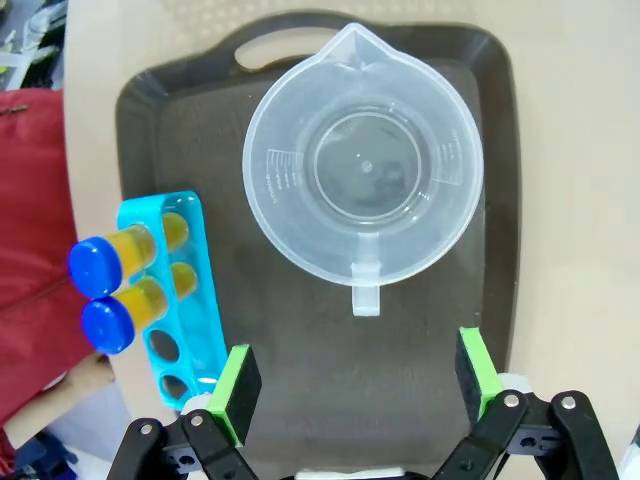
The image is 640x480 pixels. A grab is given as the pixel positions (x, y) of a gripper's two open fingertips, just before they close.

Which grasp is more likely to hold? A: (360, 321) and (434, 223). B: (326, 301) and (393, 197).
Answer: B

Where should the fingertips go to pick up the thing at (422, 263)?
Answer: [[366, 108], [400, 41]]

